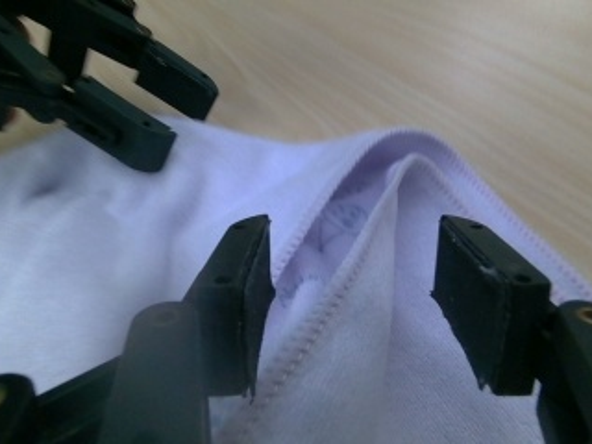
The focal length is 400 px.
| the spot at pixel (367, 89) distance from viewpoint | 0.227 meters |
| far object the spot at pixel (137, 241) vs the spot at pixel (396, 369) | The spot at pixel (137, 241) |
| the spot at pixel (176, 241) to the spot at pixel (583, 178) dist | 0.184 meters |
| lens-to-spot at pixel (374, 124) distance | 0.211 meters |
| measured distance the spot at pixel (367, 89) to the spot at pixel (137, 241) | 0.146 meters |
